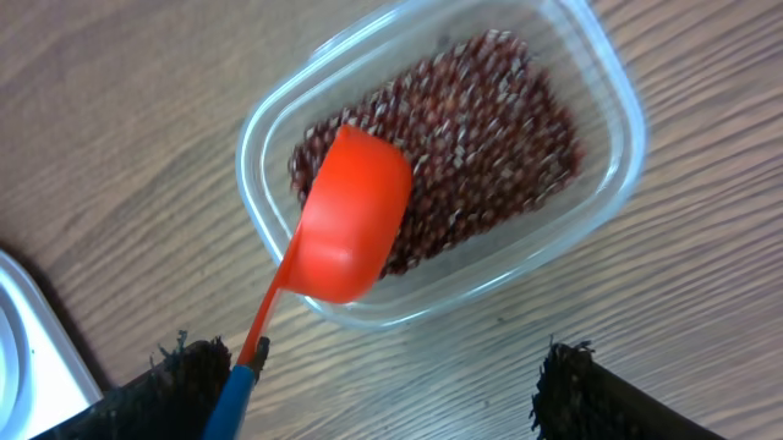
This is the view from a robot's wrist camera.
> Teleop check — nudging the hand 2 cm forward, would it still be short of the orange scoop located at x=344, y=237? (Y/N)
Y.
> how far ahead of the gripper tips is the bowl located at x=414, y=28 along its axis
Approximately 10.8 cm.
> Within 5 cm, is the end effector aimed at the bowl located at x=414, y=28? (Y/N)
N.
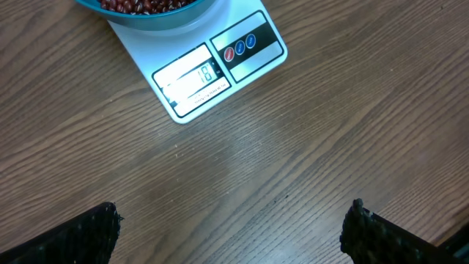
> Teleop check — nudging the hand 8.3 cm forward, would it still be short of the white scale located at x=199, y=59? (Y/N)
Y.
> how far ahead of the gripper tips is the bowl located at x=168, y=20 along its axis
Approximately 15.7 cm.
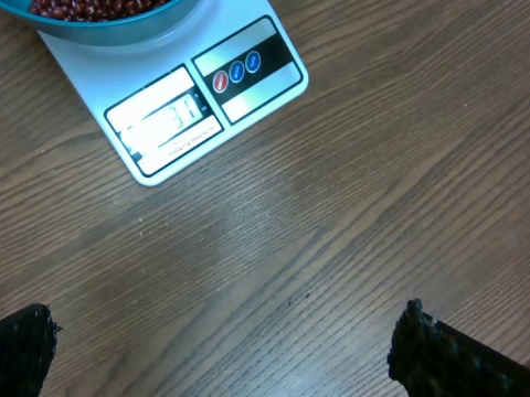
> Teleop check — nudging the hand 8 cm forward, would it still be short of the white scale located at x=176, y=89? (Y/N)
Y.
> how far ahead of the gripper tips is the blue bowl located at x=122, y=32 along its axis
Approximately 15.0 cm.
